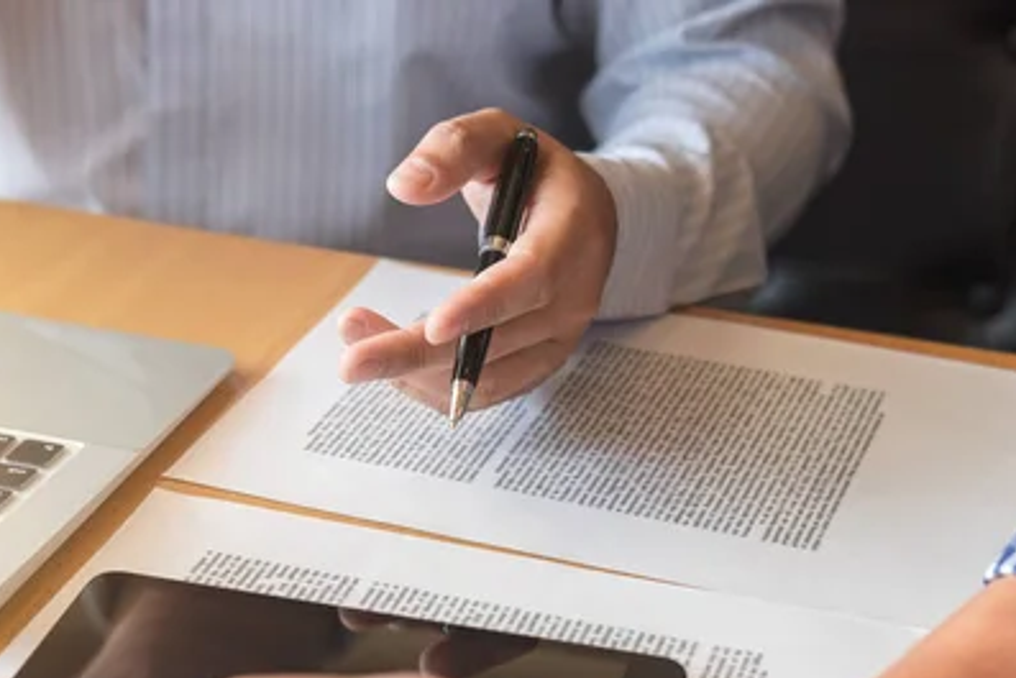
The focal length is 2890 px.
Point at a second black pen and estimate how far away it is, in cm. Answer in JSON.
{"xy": [490, 257], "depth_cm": 101.3}
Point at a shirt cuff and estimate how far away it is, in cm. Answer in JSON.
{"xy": [641, 236], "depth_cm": 108.0}
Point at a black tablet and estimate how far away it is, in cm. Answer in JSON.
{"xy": [239, 635], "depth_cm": 86.0}
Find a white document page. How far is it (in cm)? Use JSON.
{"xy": [671, 456], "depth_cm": 98.9}
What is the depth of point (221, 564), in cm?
90.9
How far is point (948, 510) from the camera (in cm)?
96.5
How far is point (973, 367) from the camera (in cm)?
106.9
